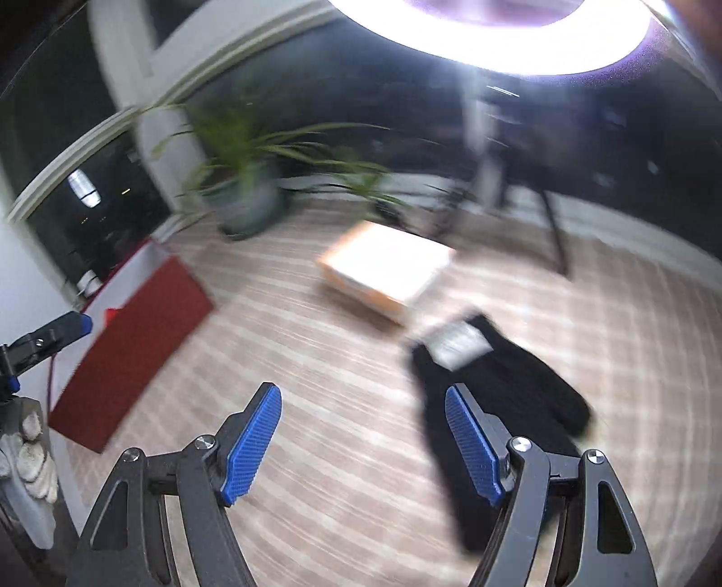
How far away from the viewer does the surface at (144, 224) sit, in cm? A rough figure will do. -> Depth: 56 centimetres.
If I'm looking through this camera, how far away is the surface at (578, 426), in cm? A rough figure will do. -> That's 15 centimetres.
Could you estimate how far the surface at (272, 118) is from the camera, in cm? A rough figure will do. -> It's about 40 centimetres away.
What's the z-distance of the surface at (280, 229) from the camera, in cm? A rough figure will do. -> It's 44 centimetres away.
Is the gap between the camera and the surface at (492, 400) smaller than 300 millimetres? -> Yes
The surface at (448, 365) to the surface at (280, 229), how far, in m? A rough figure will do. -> approx 0.36 metres
